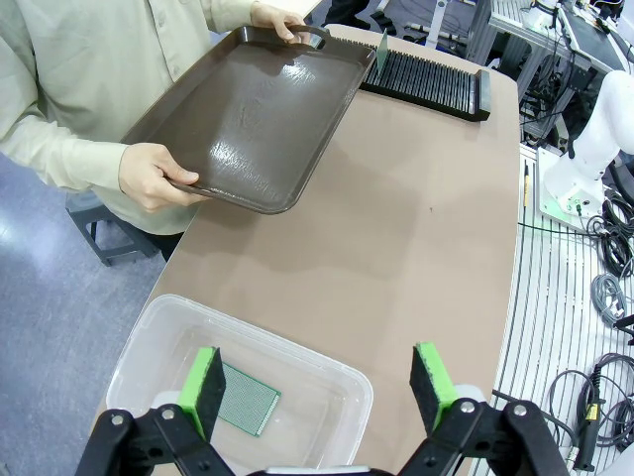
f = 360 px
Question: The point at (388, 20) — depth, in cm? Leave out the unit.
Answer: 244.8

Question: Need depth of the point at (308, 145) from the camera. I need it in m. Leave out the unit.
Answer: 0.478

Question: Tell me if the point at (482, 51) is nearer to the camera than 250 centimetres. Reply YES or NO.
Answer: YES

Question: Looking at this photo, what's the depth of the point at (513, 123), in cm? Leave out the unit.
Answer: 78.5

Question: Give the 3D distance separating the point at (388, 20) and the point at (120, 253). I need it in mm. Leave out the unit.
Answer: 2545

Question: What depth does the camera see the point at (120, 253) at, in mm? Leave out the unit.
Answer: 1495

